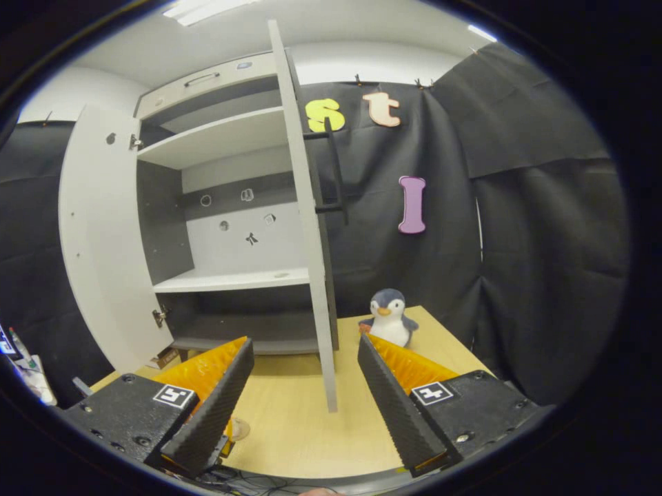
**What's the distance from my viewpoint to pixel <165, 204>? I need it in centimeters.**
57.7 centimeters

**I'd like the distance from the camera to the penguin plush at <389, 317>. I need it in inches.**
22.3 inches

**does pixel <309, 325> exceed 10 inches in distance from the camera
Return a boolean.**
true

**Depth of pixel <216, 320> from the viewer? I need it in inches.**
26.3 inches

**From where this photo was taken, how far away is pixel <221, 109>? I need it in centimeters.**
50.6 centimeters

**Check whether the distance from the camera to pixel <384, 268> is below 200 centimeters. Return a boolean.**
true

